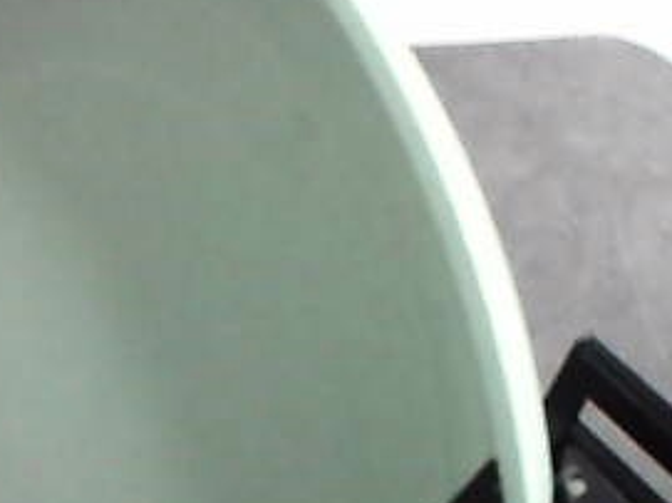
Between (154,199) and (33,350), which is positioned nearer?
(154,199)

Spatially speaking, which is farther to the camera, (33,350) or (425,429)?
(33,350)

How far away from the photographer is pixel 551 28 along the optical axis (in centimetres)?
101.0

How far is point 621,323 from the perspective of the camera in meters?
0.66

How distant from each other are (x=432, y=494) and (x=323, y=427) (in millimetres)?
23

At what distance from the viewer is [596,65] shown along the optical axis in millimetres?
993

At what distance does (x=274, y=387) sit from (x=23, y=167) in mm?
62

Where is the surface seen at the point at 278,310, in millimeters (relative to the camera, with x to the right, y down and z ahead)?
(-8, 9, 170)

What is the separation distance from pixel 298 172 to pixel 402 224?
0.02m

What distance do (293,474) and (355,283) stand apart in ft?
0.12

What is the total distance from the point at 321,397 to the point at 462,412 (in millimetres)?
29

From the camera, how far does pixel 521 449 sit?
0.357ft

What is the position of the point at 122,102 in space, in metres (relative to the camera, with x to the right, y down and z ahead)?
(-0.032, -0.023, 0.182)

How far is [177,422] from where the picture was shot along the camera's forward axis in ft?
0.63

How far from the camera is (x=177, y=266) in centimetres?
18.3

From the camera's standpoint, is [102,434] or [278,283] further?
[102,434]

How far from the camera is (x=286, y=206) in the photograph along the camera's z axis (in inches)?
6.44

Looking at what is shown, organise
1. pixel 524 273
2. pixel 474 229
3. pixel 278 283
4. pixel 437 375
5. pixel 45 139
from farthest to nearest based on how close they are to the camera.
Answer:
pixel 524 273 → pixel 45 139 → pixel 278 283 → pixel 437 375 → pixel 474 229

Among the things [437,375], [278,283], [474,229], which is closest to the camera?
[474,229]

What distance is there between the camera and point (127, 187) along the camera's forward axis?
18.7 cm

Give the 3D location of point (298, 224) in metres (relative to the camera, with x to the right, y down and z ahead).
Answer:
(-0.005, -0.004, 0.162)

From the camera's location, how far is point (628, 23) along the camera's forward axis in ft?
3.55
